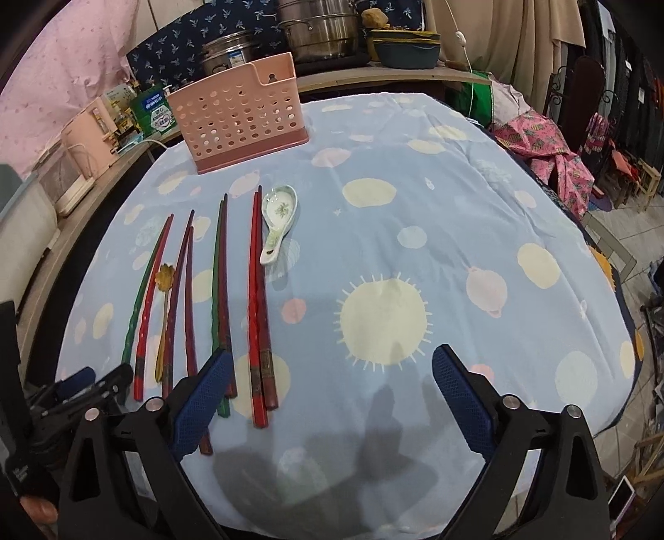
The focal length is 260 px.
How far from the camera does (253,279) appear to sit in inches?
7.79

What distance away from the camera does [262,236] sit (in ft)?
0.75

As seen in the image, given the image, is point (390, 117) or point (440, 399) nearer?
point (440, 399)

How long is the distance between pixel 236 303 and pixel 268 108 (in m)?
0.27

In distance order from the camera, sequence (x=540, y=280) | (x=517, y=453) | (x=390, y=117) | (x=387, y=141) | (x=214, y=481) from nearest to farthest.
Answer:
(x=517, y=453) < (x=214, y=481) < (x=540, y=280) < (x=387, y=141) < (x=390, y=117)

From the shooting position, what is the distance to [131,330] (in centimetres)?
19.1

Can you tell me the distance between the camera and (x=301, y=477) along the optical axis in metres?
0.11

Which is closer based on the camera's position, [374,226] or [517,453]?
[517,453]

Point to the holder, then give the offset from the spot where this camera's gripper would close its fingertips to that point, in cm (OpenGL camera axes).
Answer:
(240,116), offset (-12.9, 26.0, -15.7)

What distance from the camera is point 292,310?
18.0 cm

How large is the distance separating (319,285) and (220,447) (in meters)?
0.14

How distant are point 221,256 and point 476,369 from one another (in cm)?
22.3

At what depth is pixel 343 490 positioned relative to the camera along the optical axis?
10.7 centimetres

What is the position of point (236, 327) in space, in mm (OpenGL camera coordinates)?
(-71, -35, -178)

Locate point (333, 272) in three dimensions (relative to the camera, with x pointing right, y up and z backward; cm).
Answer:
(-0.1, 0.5, -19.3)

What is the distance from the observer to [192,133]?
28.8cm

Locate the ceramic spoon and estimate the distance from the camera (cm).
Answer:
(279, 219), 23.5 cm

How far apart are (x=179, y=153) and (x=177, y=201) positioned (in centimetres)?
23.2

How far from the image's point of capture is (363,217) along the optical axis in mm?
222
